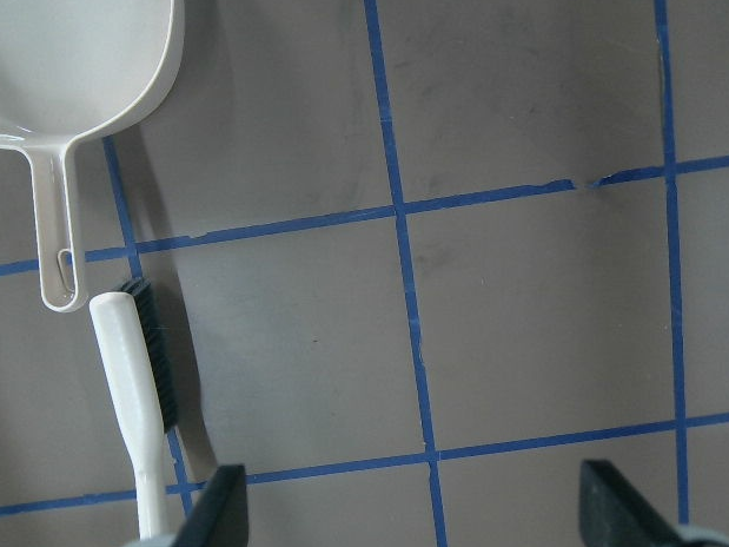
Operator: How far away from the viewer does the point at <71, 229> sit? [cm] Number only.
Robot: 41.9
Operator: From where this photo was taken, how far away is the point at <683, 126>? [cm] Number only.
Robot: 46.1
Operator: Let me know the depth of the point at <221, 391>. [cm] Number only.
Robot: 52.1
Operator: Distance of the point at <221, 391> relative to the point at <683, 126>? [cm] Number only.
Robot: 47.8
Operator: What is the distance between the camera and the point at <205, 222>? [cm] Number only.
Robot: 49.0
Operator: how far away is the point at <432, 218> from the camera in this shot
[cm] Number only.
Robot: 48.3
